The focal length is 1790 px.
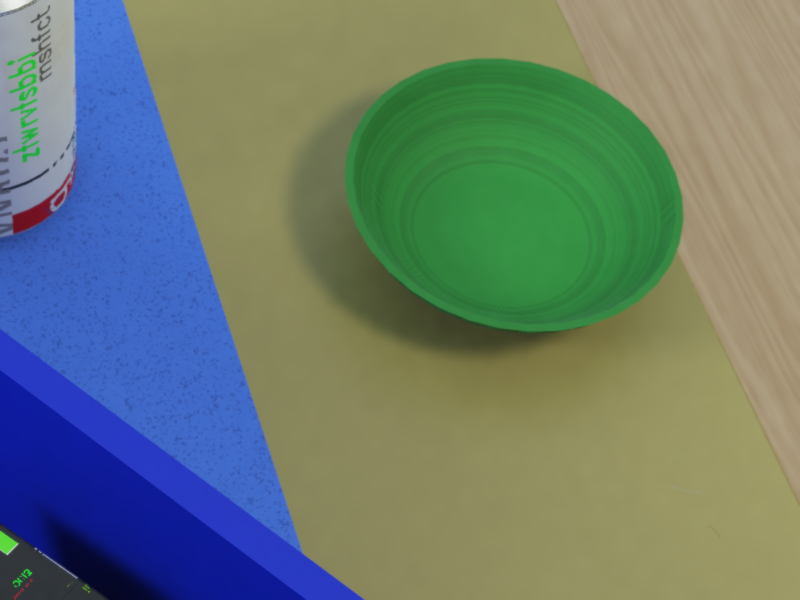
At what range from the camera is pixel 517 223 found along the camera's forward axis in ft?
2.202

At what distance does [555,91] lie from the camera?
2.236ft

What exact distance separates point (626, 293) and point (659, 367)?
0.033m

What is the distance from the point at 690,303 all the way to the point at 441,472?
12.3cm

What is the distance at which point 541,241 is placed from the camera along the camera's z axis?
2.191 feet

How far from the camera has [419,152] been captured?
67.5 centimetres

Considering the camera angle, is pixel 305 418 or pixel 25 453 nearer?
pixel 25 453

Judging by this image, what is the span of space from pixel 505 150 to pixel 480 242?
4.4 cm

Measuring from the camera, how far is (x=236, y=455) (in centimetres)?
60.3

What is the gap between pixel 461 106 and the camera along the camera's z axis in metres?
0.681

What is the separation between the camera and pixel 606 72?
157.0cm

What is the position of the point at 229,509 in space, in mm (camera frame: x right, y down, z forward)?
(-43, 53, 457)

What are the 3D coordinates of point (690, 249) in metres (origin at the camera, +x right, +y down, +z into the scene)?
(0.238, -0.041, 1.471)

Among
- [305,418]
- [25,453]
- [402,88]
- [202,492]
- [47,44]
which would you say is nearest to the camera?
[202,492]

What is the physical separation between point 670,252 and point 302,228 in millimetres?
134

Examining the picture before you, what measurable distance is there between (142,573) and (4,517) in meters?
0.063

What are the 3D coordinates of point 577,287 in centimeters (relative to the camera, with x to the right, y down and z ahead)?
(6.5, -0.5, 65.6)

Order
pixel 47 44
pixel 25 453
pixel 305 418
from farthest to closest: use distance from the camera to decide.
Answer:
1. pixel 305 418
2. pixel 47 44
3. pixel 25 453

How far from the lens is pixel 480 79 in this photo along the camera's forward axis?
0.679 meters

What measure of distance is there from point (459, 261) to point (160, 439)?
0.131m

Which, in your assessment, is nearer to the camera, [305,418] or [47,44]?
[47,44]

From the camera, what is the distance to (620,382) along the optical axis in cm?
64.2
